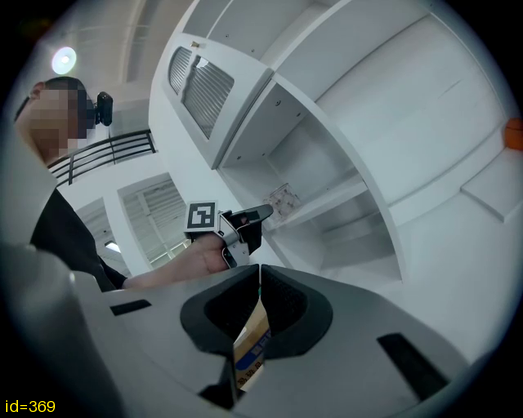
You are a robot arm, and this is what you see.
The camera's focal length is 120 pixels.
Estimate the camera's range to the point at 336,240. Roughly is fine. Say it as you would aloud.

Forty-seven centimetres.

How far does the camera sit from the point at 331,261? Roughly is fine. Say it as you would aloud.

Forty centimetres.

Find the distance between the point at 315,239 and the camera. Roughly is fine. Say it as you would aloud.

Forty-seven centimetres.

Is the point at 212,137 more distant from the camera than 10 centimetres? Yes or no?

Yes.

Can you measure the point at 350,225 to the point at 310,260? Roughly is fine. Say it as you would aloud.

Twenty-one centimetres.

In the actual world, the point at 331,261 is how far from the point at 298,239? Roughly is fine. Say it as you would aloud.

Sixteen centimetres.

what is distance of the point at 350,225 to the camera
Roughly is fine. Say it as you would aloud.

Forty-two centimetres.

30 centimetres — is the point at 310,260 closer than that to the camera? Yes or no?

No.

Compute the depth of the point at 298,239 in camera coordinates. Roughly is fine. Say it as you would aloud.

Forty centimetres.

